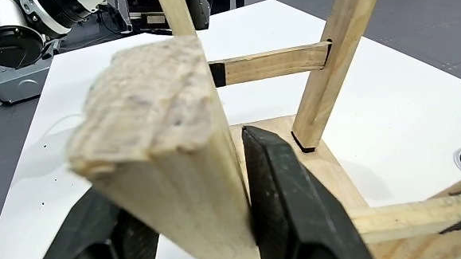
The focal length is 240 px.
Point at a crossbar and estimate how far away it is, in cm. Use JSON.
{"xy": [275, 63], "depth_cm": 20.0}
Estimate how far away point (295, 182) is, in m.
0.060
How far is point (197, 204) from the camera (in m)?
0.060
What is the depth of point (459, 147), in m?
0.286
